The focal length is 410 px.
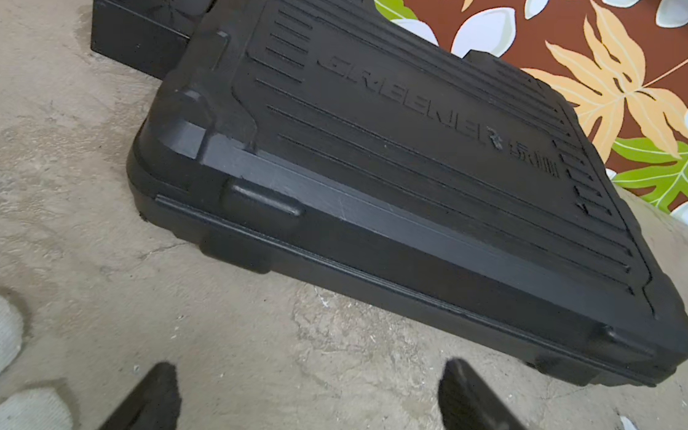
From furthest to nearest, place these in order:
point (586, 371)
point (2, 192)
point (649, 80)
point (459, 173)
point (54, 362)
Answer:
point (649, 80) > point (586, 371) > point (459, 173) > point (2, 192) > point (54, 362)

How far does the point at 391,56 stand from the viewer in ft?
1.052

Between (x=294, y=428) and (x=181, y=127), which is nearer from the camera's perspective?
(x=181, y=127)

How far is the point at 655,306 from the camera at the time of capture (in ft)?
0.938

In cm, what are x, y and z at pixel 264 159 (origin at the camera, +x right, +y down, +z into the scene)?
(-3.9, -2.6, 19.7)

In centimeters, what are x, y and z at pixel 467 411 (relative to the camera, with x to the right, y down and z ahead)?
(2.4, 3.5, 8.9)

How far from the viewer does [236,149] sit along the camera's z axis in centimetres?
19.2

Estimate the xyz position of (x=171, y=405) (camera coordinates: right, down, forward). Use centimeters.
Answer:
(-3.9, 3.9, 9.6)

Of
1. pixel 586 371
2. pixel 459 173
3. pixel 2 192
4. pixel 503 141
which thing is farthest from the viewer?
pixel 503 141

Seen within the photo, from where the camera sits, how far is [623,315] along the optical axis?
0.271m

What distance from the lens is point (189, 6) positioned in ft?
0.949

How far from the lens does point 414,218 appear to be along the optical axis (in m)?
0.226

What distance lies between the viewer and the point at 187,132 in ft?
0.610

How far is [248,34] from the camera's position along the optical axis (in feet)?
0.799

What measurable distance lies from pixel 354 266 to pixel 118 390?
0.402 feet

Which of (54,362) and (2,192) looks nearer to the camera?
(54,362)

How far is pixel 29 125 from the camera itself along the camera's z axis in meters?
0.230

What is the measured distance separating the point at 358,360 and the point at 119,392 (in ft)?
0.414

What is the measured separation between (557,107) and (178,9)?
36.4 cm

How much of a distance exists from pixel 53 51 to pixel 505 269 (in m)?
0.322

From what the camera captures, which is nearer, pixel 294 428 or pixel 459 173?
pixel 294 428

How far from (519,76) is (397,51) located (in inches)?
6.40

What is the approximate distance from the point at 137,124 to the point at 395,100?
17.7cm
